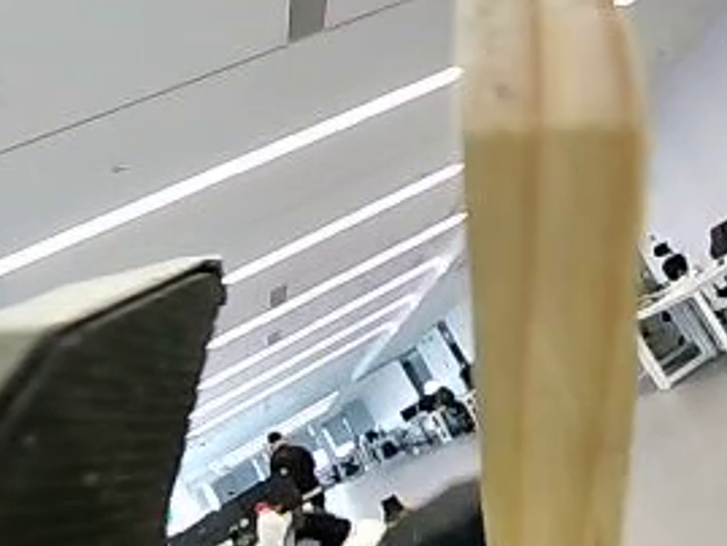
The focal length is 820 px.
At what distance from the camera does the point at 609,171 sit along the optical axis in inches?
2.66

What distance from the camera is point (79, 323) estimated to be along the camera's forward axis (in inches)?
2.97

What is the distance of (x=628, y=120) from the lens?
67mm

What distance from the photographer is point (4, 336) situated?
7.3cm

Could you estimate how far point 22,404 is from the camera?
0.067 m

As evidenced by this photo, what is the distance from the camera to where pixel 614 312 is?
71mm
